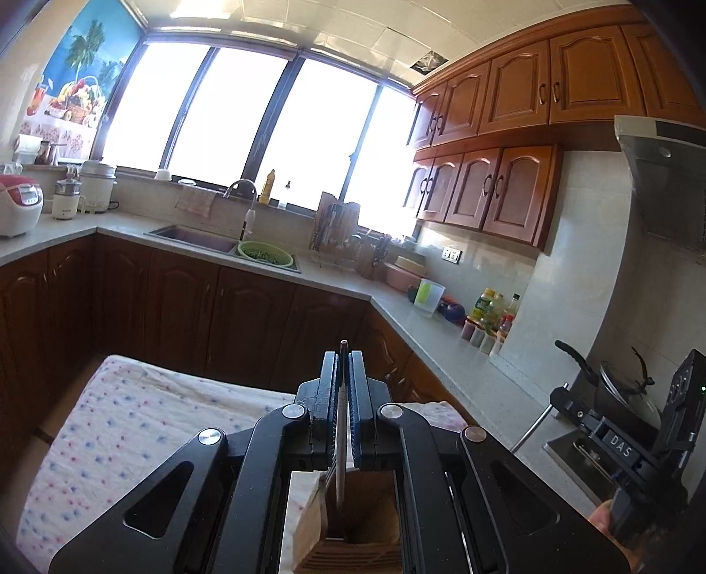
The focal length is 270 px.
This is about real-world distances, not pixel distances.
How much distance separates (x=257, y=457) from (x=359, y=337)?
4.142 feet

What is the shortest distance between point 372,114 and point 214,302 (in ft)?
5.487

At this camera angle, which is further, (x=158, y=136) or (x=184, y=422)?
(x=158, y=136)

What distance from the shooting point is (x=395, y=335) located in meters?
1.009

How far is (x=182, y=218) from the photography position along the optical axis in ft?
4.771

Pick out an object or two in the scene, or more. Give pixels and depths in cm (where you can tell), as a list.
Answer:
- sink [194,241]
- wooden utensil box [353,534]
- dotted cloth [133,424]: 27.7 cm
- thin metal utensil [340,451]
- green colander [265,255]

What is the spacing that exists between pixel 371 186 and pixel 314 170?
0.429 meters

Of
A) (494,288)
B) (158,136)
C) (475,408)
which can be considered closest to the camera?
(475,408)

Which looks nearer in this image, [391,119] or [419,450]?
[419,450]

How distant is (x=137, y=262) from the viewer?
3.249ft

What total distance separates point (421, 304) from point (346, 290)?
35.6 cm

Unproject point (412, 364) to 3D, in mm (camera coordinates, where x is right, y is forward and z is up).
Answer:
(242, 865, -249)

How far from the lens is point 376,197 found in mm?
1912

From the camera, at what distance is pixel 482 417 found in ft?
1.723

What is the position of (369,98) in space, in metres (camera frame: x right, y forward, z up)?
(0.227, 1.673, 1.435)

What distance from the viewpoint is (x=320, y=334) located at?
131.0cm

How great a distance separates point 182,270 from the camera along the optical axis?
1064mm

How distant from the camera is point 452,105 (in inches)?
46.48
